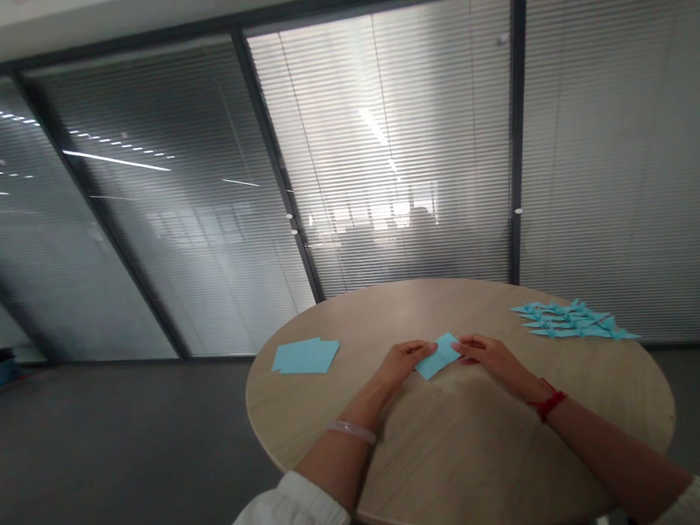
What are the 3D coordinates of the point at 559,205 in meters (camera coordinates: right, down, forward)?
(1.017, -0.373, 0.973)

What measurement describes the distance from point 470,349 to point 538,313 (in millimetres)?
330

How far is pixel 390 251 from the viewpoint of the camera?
2.361 meters

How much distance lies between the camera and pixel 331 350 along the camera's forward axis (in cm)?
56.2

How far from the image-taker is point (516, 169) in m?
0.919

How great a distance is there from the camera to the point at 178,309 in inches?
78.59

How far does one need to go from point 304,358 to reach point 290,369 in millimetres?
38

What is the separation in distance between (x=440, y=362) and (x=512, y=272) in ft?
3.322

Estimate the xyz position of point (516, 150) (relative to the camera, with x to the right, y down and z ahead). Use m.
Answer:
(0.707, -0.640, 0.888)

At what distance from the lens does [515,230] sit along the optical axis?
1013 mm

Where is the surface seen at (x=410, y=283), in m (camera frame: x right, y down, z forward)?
(0.269, 0.123, 1.004)

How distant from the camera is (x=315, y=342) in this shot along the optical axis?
0.612 m

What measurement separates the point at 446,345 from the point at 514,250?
954 millimetres

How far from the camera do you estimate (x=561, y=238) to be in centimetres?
100.0

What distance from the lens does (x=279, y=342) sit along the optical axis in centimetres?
65.0

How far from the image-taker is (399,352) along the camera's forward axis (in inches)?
15.12
